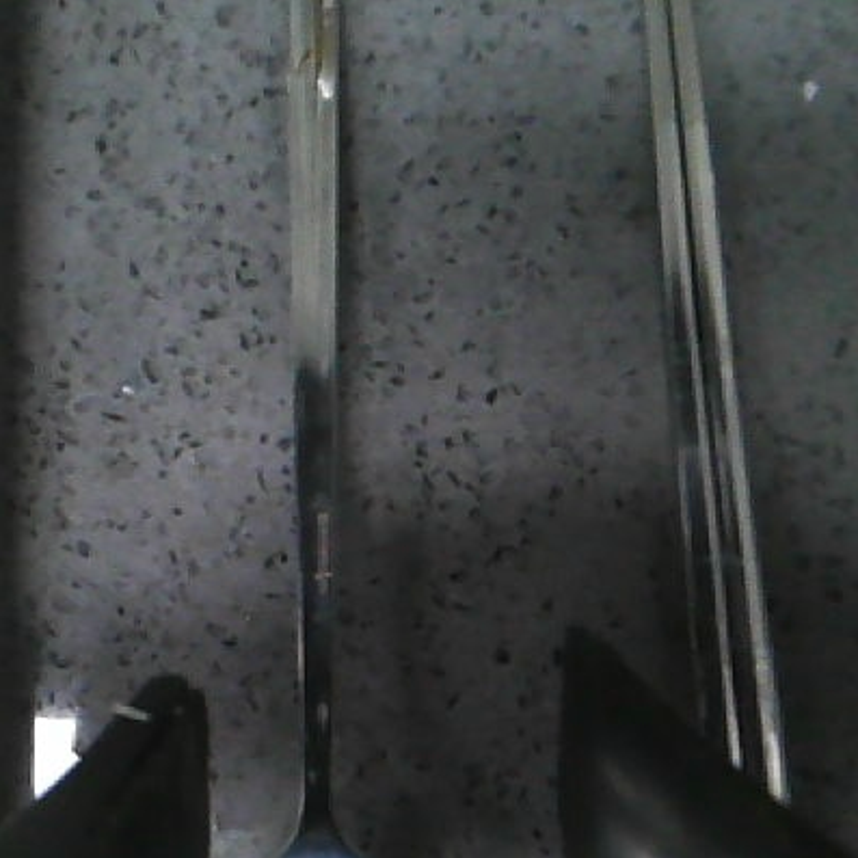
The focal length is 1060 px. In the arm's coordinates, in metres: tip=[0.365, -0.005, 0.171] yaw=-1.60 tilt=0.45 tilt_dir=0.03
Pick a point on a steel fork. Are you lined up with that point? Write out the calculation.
Steel fork: pixel (314, 506)
Going straight down, the gripper lands at: (404, 688)
Offset right in the image ≈ -0.013 m
Offset up in the image ≈ 0.030 m
Image right, in the arm's axes = (cos(yaw), sin(yaw)) = (cos(-1.60), sin(-1.60)) = (-0.029, -1.000)
Image up, in the arm's axes = (-sin(yaw), cos(yaw)) = (1.000, -0.029)
Move = offset right · image right + offset up · image up = -0.013 · (-0.029, -1.000) + 0.030 · (1.000, -0.029) = (0.030, 0.012) m
Target = tip + move = (0.365, -0.005) + (0.030, 0.012) = (0.395, 0.007) m
Distance to move = √(0.030² + 0.012²) = 0.032 m
Lined up (within 0.02 m)? 0.032 ≥ 0.02, so no
